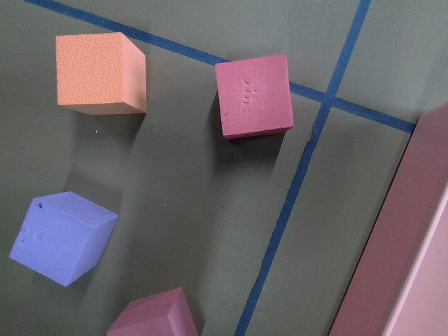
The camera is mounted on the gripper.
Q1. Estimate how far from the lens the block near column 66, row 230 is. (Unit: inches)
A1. 11.2

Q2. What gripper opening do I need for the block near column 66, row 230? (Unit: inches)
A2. 3.2

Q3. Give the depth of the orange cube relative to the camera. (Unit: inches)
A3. 10.9

